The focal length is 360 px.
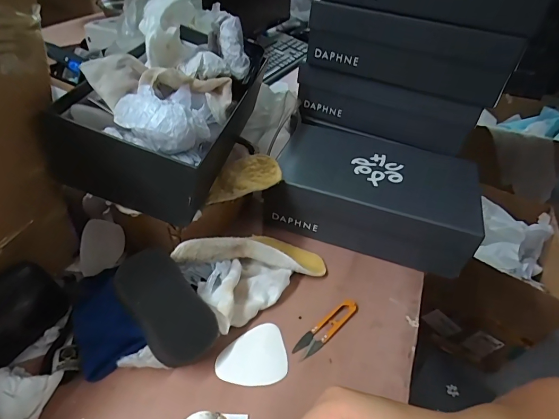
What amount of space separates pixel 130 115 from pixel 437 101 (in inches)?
17.37

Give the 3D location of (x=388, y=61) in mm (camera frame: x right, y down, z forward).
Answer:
(159, -216, 522)

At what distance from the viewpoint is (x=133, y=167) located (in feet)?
1.165

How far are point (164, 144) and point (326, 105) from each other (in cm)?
36.6

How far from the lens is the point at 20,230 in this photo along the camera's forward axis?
38.2 cm

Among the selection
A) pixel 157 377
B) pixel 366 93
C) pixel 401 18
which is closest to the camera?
pixel 157 377

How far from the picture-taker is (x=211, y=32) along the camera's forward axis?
17.94 inches

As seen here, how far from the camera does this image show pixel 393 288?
0.497 meters

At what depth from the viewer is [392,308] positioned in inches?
18.60

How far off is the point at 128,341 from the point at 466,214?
1.412 ft

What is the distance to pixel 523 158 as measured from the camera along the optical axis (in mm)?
1305

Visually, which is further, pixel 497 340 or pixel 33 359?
pixel 497 340

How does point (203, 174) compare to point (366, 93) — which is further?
point (366, 93)

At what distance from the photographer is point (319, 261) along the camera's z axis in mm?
518

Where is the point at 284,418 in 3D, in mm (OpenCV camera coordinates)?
(5, 210, 360)

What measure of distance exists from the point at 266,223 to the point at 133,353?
0.261 metres

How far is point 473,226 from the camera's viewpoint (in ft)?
1.471

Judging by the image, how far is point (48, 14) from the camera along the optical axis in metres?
1.945

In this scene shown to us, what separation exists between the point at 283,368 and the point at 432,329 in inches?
35.96

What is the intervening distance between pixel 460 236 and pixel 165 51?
41.9cm

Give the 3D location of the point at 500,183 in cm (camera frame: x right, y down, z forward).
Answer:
(78.0, -9.3, 126.4)

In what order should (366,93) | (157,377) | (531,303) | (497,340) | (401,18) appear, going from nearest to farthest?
(157,377) → (401,18) → (366,93) → (531,303) → (497,340)

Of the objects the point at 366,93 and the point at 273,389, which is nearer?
the point at 273,389
